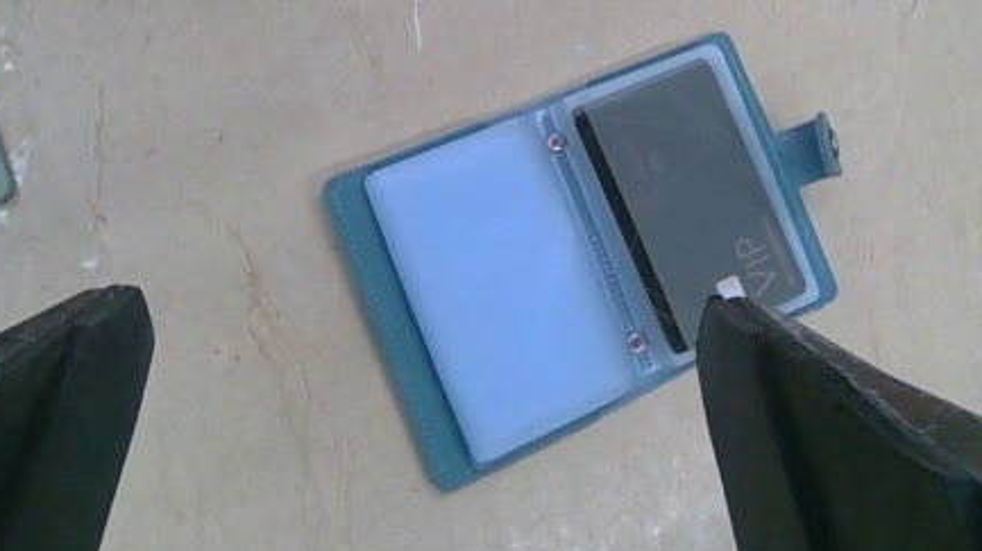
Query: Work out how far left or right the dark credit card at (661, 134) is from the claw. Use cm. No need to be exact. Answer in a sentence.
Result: Centering the tool tip on the dark credit card at (661, 134) calls for a sideways translation of 7 centimetres right.
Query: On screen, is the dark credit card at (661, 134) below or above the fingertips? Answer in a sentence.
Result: The dark credit card at (661, 134) appears above the fingertips in the picture.
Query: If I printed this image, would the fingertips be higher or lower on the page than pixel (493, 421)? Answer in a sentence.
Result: In the image, the fingertips appear higher than pixel (493, 421).
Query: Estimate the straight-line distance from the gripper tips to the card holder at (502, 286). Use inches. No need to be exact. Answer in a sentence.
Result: The distance from the fingertips to the card holder at (502, 286) is 7 inches.
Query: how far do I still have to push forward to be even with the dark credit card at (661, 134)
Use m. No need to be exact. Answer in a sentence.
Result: Ignoring sideways offset, the dark credit card at (661, 134) is ahead of the fingertips along the tool axis by 0.14 metres.
